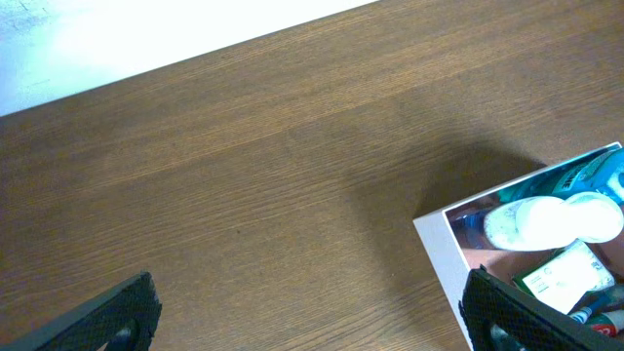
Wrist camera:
fingers to the box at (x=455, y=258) how far
a. 0.250 m
b. 0.139 m
a
